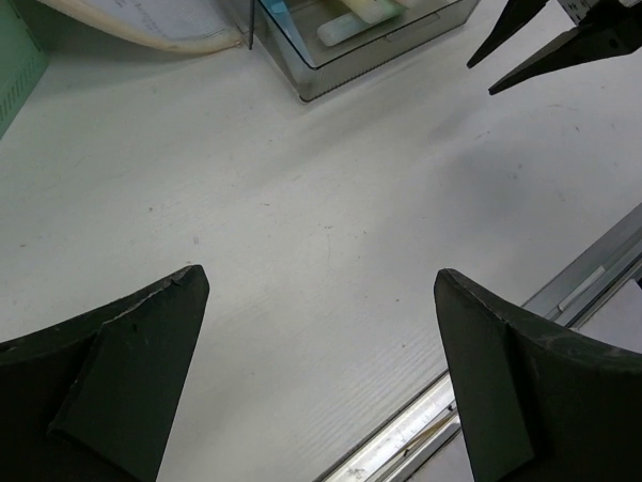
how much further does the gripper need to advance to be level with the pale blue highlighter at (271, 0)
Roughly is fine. about 14 in
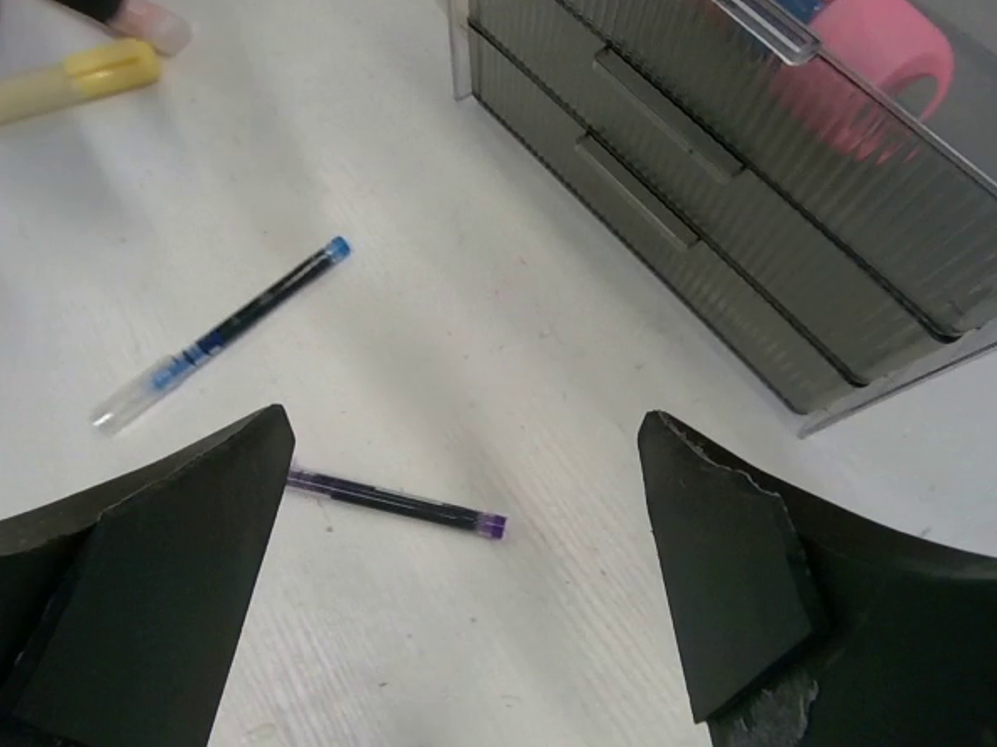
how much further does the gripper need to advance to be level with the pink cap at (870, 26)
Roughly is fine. about 4 in
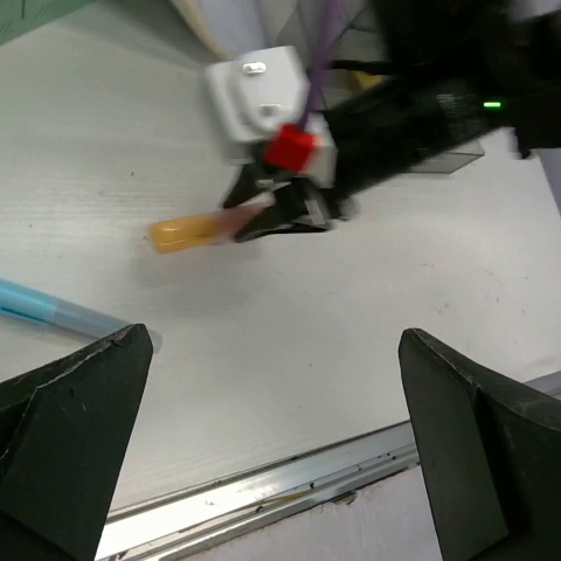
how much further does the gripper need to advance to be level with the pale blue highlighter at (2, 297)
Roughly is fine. about 4 in
